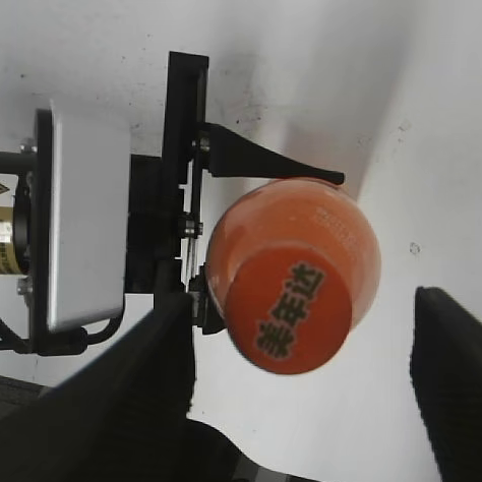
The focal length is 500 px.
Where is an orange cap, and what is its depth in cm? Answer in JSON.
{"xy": [289, 297], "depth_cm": 10.7}
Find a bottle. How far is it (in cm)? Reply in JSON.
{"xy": [293, 254], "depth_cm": 10.7}
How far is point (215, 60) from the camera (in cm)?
34.4
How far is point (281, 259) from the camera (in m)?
0.108
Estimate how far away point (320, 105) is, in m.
0.345
